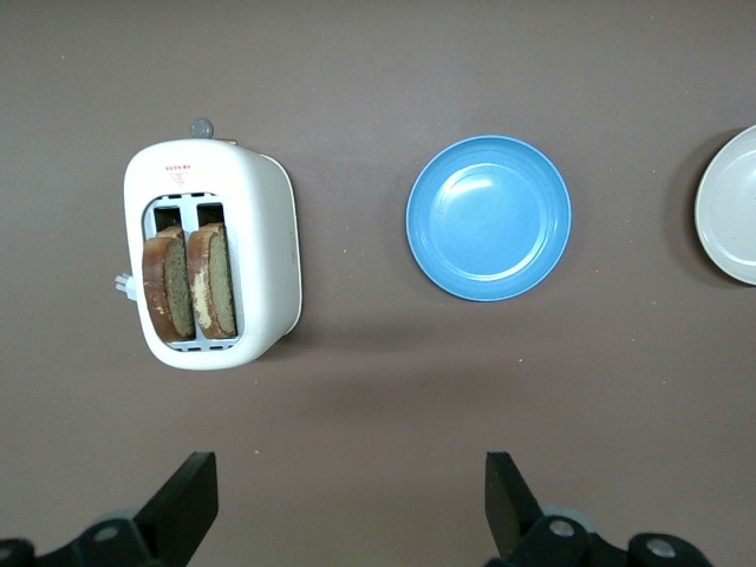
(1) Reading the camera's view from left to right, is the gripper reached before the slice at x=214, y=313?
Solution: No.
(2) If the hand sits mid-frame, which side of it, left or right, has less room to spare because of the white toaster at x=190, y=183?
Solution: Left.
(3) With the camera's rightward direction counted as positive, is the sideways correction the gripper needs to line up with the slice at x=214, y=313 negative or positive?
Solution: Negative.
